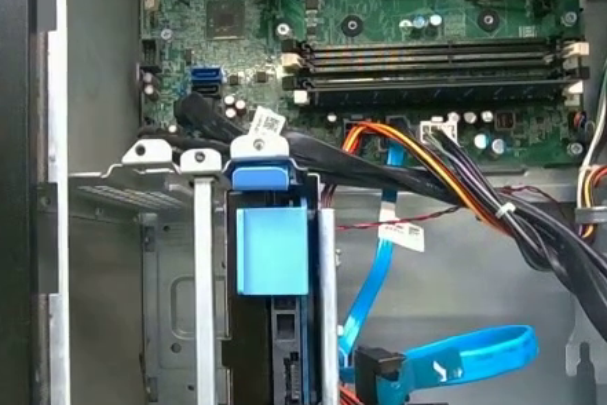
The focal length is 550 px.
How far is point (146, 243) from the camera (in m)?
0.322
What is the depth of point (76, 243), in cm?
22.6
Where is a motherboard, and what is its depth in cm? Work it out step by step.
Pixel: (331, 11)
Endpoints: (142, 30), (581, 30)
Apparent size = 581 - 142 = 439 px
Real size ≈ 24.4 cm
Distance from the camera = focal length · real size / apparent size = 550 · 24.4 / 439 = 30.6 cm
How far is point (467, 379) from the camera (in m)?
0.184
